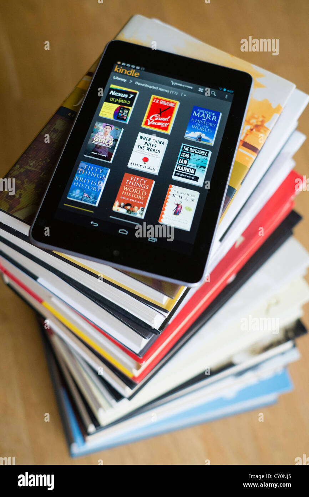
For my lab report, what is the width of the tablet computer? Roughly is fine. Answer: Close to 12 cm.
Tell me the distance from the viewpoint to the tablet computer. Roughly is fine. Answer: I'd say 36 cm.
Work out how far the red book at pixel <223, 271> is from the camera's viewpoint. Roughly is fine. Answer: It's 44 cm away.
